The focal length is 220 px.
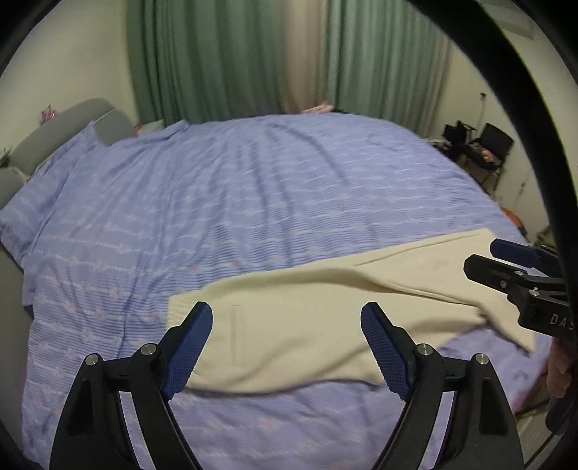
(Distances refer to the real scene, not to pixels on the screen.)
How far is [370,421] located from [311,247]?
36.1 centimetres

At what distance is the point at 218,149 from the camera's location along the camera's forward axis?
0.825 m

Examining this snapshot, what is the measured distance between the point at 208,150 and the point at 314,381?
34.39 inches

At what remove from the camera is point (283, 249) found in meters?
0.468

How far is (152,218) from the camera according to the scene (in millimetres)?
500

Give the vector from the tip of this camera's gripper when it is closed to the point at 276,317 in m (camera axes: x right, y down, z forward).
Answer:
(-0.016, 0.081, 0.217)

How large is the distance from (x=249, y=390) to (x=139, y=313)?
25.6 cm

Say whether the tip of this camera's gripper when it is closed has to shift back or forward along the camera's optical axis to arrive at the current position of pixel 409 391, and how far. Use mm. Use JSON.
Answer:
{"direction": "back", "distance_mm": 74}

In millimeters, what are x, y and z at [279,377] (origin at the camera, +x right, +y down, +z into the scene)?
(-10, 198, 291)

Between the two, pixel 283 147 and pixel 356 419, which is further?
pixel 283 147

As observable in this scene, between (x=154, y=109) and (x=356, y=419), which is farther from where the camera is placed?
(x=154, y=109)

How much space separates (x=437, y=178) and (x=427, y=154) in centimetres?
31.3

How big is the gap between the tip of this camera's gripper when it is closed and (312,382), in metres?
0.253

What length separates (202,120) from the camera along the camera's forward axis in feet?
5.849

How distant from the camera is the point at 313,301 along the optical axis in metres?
0.379

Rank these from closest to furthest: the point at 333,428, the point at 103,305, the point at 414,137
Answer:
the point at 333,428 → the point at 103,305 → the point at 414,137

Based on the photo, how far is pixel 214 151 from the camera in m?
0.808

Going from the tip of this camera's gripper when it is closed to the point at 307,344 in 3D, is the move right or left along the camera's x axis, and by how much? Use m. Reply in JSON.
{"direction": "right", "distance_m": 0.034}

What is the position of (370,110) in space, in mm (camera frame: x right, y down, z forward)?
(889, -1416, 1916)

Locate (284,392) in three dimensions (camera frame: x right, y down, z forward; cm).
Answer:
(-0.4, 22.9, 29.3)

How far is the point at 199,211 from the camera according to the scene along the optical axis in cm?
54.3

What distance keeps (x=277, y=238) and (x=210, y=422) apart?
1.272 ft

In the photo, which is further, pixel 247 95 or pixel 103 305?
pixel 247 95

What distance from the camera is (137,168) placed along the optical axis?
58.8 cm

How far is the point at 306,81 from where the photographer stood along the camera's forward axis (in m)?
1.655

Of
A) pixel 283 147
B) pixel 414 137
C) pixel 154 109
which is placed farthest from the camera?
pixel 154 109

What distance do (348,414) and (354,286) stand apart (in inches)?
9.16
